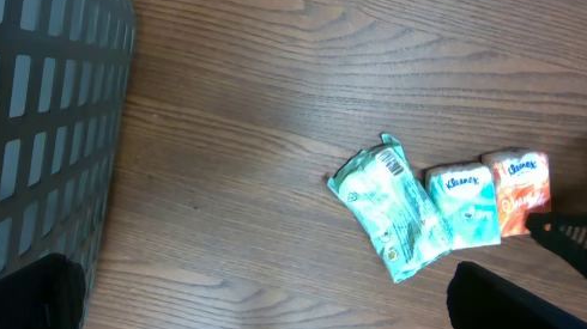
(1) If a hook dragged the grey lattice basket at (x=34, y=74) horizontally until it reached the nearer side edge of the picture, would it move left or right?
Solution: Left.
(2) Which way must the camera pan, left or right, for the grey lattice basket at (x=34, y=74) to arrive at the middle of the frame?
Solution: Left.
